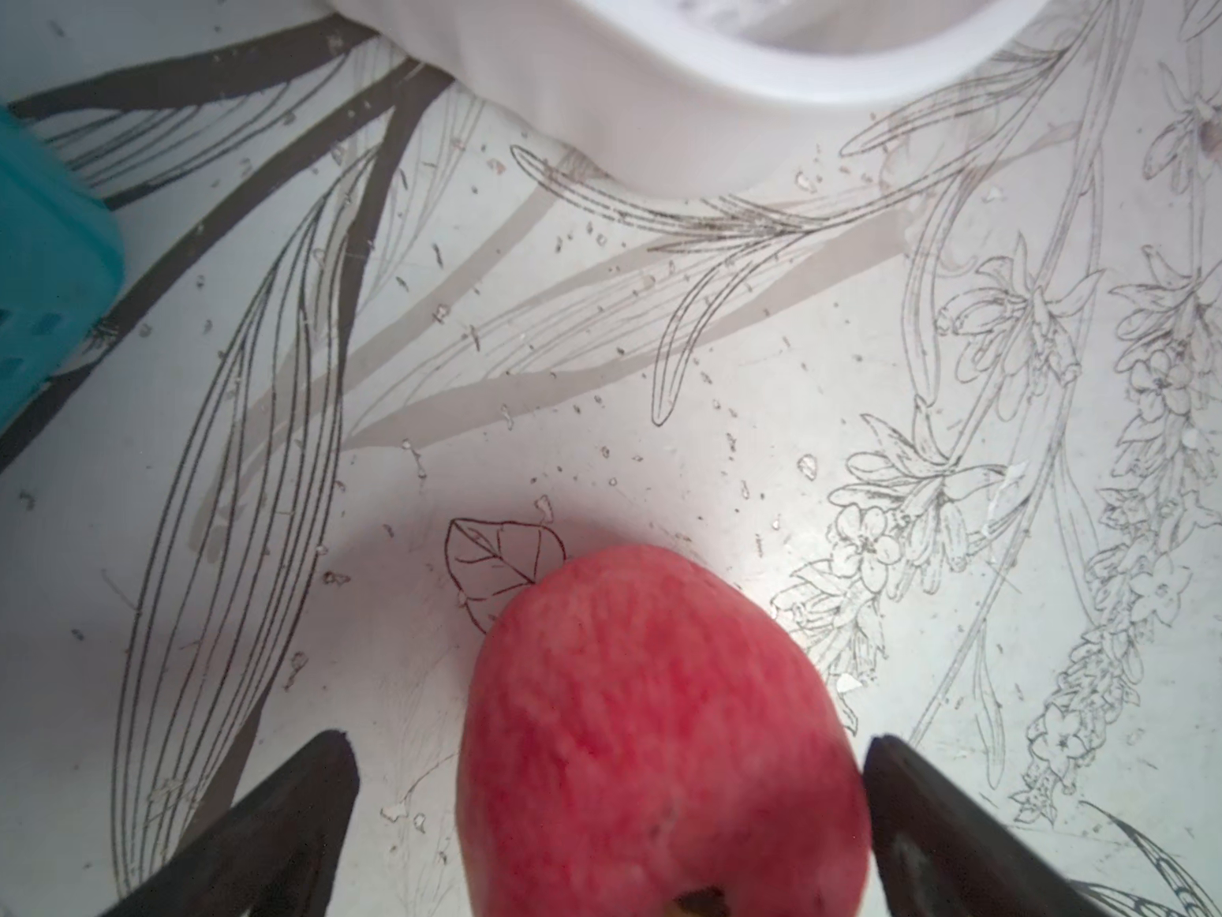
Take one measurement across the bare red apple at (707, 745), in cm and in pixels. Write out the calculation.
Physical size ≈ 6.2 cm
Opposite edges: (461, 745), (849, 745)
Apparent size = 849 − 461 = 388 px
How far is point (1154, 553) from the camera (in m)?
0.157
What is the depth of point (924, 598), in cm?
14.8
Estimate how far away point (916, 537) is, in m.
0.147
